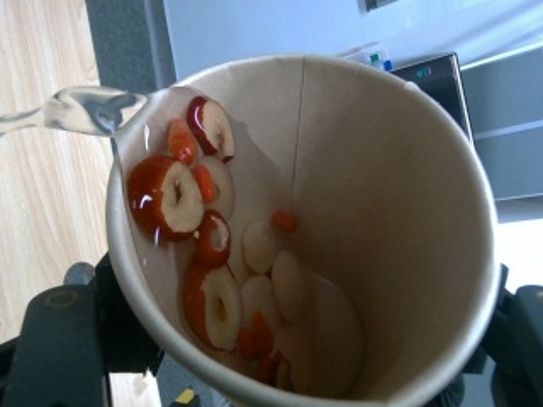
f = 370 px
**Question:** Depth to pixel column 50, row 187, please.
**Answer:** 38.6 centimetres

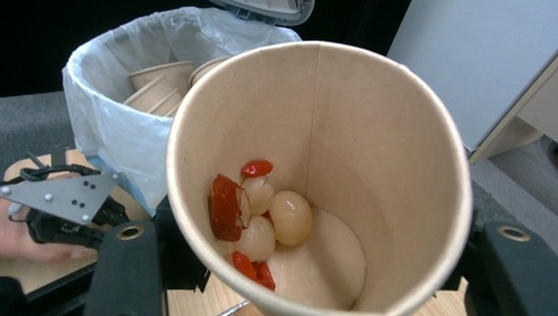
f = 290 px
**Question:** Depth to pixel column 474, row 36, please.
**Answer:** 126.7 centimetres

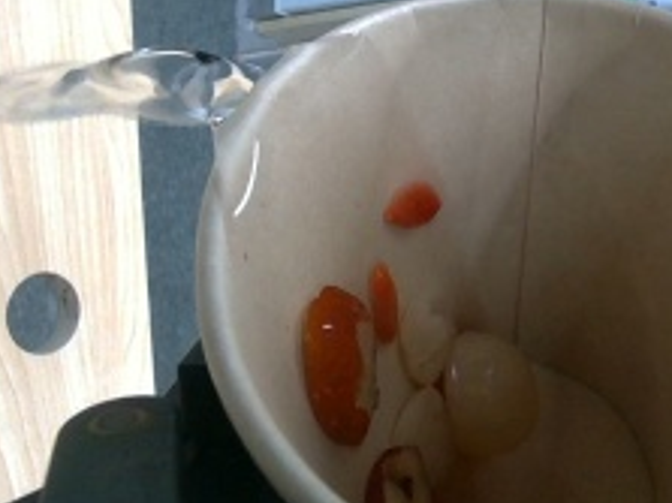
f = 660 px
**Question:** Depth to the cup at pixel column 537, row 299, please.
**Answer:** 15.1 centimetres

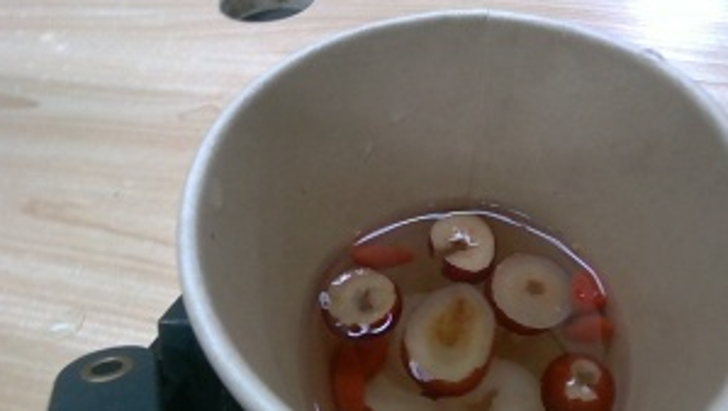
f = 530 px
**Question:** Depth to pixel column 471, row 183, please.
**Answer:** 13.3 centimetres

